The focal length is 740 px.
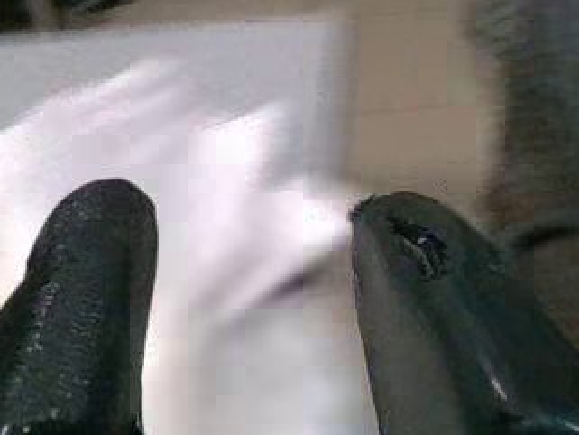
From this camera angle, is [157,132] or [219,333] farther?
[157,132]

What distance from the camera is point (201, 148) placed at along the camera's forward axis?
0.971 feet

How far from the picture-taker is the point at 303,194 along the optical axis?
27.8 centimetres

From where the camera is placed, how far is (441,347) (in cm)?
7.0

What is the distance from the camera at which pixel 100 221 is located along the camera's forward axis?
0.082 metres

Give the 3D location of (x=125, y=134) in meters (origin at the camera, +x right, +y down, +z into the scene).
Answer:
(-0.066, -0.033, 0.291)

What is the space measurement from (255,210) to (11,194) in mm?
84

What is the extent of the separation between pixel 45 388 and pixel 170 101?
0.890ft

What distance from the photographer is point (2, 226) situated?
22.7 cm

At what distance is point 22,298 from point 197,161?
0.220 meters

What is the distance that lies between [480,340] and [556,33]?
1.521 feet

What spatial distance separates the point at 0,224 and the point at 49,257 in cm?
16.8

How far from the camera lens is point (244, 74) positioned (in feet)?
1.224

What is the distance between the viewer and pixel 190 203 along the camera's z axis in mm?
259

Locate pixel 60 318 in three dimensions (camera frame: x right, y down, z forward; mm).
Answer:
(-21, 9, 66)

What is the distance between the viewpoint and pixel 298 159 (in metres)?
0.311

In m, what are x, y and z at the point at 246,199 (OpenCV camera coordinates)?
(-0.016, -0.006, 0.267)

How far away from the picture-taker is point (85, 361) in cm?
6.3
